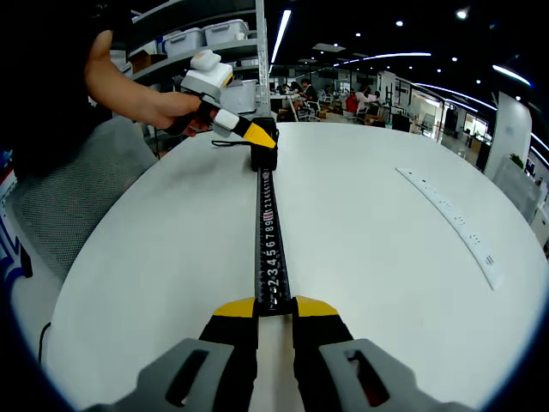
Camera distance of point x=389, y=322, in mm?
101

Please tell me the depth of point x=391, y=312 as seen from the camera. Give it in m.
0.107

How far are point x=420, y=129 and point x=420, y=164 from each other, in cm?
560.3

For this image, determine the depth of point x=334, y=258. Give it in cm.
15.5

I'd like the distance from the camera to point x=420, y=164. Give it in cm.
33.8

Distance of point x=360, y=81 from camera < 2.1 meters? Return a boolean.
False

